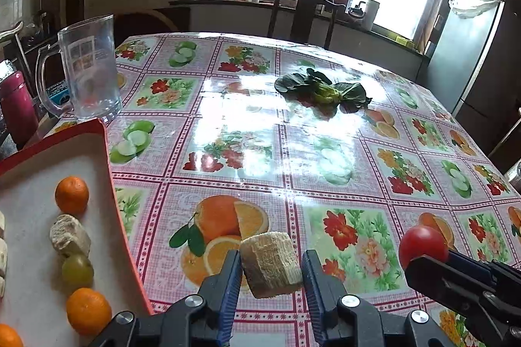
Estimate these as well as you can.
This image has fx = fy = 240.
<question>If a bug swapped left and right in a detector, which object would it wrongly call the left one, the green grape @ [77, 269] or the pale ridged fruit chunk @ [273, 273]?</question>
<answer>The pale ridged fruit chunk</answer>
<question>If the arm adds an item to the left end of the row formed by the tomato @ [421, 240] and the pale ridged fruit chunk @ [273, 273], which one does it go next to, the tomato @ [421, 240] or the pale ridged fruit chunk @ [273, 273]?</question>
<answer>The pale ridged fruit chunk</answer>
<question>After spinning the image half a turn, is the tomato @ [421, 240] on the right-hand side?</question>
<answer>No</answer>
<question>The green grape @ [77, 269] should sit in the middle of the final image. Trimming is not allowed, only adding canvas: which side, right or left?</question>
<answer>Left</answer>
